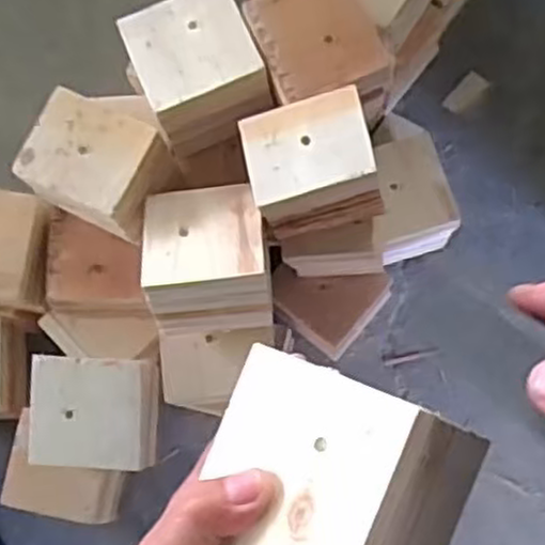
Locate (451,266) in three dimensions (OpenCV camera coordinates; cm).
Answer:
(18.2, -0.5, 80.2)

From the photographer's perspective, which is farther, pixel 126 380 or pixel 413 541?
pixel 126 380

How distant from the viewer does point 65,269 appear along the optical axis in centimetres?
68.6

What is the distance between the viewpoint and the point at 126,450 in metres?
0.642

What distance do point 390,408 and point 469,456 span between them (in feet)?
0.206

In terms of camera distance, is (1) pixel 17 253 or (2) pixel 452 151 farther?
(2) pixel 452 151

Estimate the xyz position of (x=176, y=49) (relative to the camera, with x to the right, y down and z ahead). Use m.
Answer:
(-0.075, -0.173, 0.641)

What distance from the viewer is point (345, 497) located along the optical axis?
1.026ft

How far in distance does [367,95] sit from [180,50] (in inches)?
6.03

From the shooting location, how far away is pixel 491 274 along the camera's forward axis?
2.595 feet

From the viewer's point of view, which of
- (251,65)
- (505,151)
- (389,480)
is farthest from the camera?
(505,151)

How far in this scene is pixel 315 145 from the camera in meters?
0.593

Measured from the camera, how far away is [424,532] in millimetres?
337

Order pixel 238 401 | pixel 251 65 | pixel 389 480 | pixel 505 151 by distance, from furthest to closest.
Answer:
1. pixel 505 151
2. pixel 251 65
3. pixel 238 401
4. pixel 389 480

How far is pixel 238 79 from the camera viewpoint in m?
0.638

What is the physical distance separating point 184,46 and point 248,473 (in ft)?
1.345

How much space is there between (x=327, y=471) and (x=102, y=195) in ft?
1.171

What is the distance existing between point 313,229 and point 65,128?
21.0cm

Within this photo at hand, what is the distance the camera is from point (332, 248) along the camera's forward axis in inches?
26.26

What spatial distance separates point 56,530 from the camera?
0.812 m

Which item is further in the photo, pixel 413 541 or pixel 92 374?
pixel 92 374

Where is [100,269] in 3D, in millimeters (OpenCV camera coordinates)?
(-148, -1, 688)

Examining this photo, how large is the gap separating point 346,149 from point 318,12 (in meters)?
0.120
